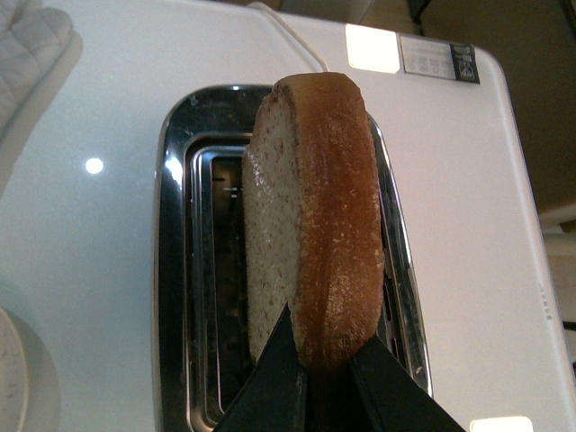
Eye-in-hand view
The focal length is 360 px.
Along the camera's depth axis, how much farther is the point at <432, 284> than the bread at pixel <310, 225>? 0.369 metres
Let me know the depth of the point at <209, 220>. 0.206 metres
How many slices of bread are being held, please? One slice of bread is being held.
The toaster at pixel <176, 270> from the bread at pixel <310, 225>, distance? 0.138 metres
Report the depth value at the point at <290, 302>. 0.076 metres
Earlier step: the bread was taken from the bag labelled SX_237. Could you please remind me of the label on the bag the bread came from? SX_237
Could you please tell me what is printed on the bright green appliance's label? The appliance is white, and its label is too blurry to read.
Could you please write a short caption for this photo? A gripper holds a slice of bread above a white appliance with a dark, shiny-rimmed opening.
